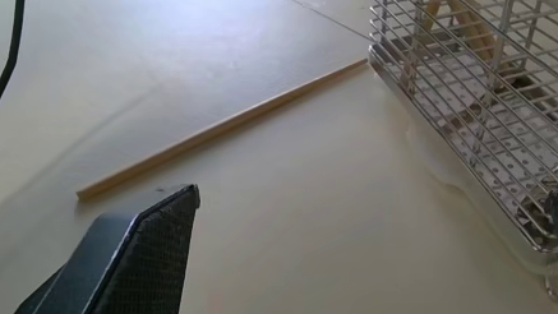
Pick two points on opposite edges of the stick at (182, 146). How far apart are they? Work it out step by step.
Physical size ≈ 23.6 cm
Edge pixels: (80, 197), (364, 58)
Apparent size = √((364 - 80)² + (197 - 58)²) = 316 px
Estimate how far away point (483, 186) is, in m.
0.28
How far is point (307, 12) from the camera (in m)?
0.48
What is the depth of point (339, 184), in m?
0.30
